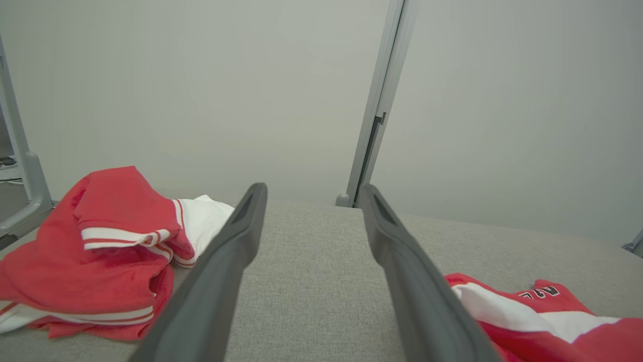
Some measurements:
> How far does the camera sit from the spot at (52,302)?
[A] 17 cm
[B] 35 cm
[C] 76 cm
A
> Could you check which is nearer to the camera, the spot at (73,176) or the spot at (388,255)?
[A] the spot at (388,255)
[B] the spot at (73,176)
A
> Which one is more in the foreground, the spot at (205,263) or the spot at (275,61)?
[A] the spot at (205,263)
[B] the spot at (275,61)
A
